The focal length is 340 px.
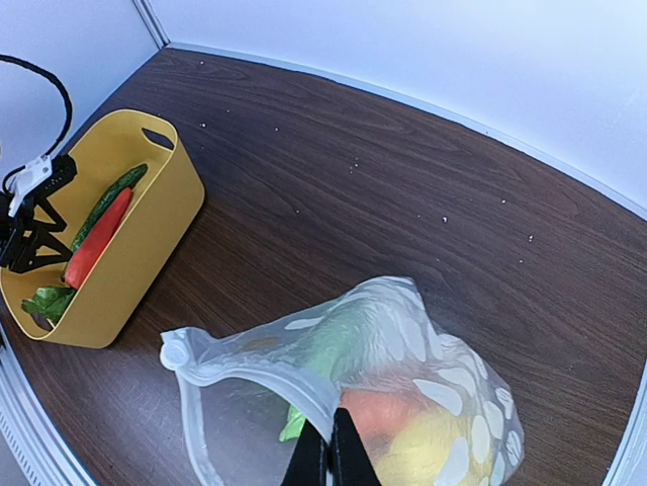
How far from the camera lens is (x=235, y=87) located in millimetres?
566

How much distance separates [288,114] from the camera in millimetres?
510

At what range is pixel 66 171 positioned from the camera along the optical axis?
0.972ft

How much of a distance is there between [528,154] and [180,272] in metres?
0.506

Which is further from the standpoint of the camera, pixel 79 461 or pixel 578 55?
pixel 79 461

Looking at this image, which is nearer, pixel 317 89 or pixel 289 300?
pixel 289 300

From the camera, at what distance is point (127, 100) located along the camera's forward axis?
2.043 feet

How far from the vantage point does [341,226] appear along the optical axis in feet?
1.356

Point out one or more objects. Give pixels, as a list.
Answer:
- zip-top bag (404, 344)

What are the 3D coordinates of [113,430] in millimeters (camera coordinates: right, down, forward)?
(-274, 242, 332)

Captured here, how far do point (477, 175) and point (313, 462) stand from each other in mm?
428

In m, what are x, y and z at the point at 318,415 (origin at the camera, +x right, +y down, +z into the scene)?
(-0.002, 0.046, 0.082)

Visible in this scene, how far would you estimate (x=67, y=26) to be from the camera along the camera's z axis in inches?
20.10

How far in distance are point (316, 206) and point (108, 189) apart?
13.52 inches

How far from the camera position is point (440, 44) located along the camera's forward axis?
1.294 feet

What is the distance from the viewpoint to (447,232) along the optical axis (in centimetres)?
39.1

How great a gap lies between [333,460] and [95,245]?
0.491 meters

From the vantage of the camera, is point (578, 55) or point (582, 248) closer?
point (578, 55)
